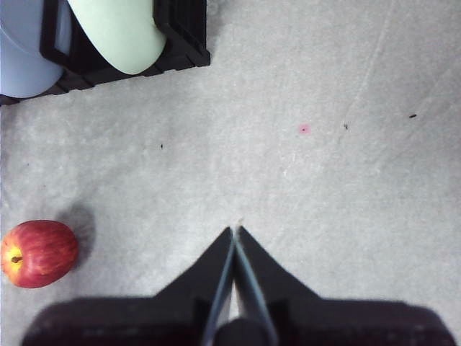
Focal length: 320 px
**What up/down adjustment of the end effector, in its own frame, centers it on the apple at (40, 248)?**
Down by 0.124 metres.

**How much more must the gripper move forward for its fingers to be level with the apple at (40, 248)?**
0.172 metres.

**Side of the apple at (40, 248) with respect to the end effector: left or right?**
Left.

